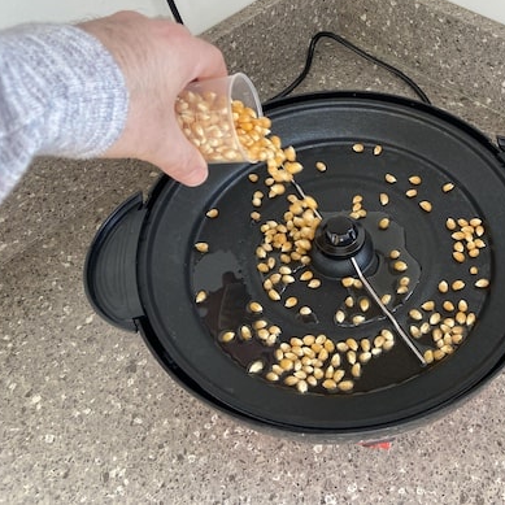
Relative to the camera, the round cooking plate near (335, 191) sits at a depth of 81.0 centimeters.
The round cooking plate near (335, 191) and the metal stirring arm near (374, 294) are 10.4 centimeters apart.
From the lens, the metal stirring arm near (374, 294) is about 74.6 centimeters away.
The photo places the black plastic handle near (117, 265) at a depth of 72.7 centimeters.
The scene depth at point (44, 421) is 77.5 centimeters.
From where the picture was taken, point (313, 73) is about 99.7 centimeters away.
